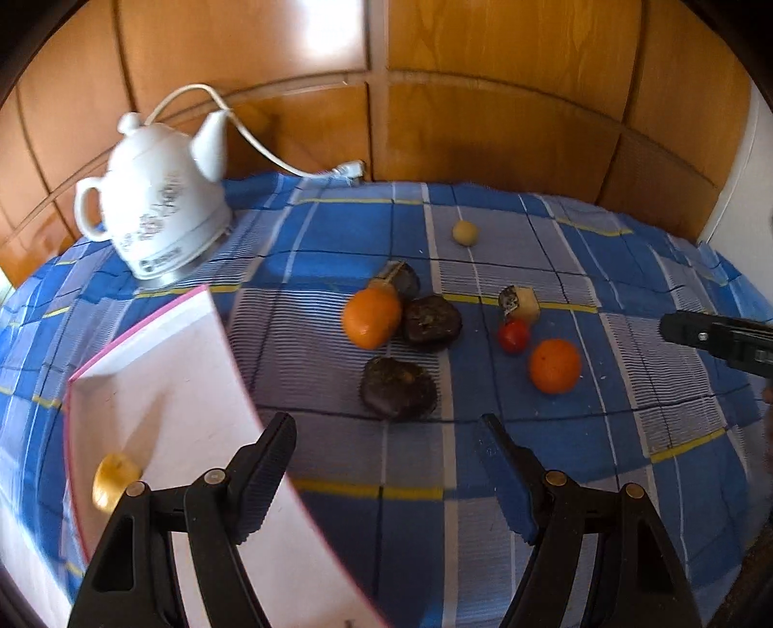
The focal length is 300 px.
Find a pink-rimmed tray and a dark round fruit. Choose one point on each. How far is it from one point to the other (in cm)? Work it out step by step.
Pink-rimmed tray: at (193, 367), depth ~ 19.9 cm
Dark round fruit: at (431, 322), depth ~ 20.4 cm
Difference in the image plane ~ 18.6 cm
Depth difference = 20.4 - 19.9 = 0.5 cm
Distance = sqrt(difference in the image plane**2 + depth difference**2) = sqrt(18.6**2 + 0.5**2) = 18.6 cm
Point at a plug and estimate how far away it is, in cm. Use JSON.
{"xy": [350, 169], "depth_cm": 35.2}
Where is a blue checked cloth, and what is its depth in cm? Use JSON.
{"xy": [309, 251], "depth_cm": 27.3}
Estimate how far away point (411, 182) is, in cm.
37.3
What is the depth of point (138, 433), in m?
0.164
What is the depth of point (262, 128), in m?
0.315
